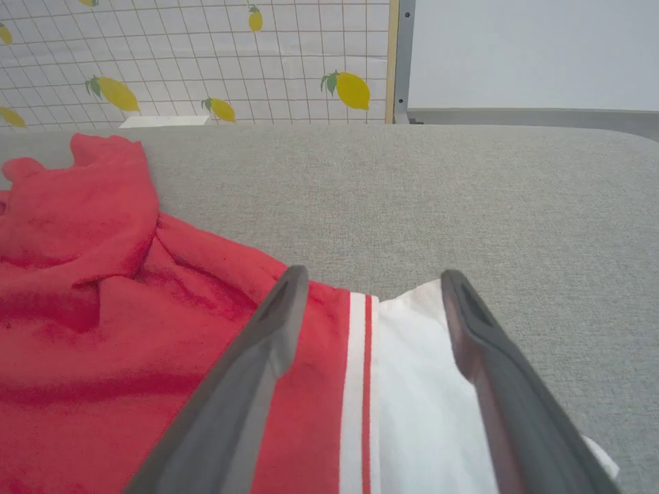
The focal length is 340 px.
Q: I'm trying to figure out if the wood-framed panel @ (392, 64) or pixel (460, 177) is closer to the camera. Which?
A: Pixel (460, 177).
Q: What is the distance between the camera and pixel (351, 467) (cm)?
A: Approximately 14.3 cm.
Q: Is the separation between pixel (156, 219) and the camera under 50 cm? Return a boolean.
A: True
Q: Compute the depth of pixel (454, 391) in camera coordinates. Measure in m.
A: Approximately 0.160 m.
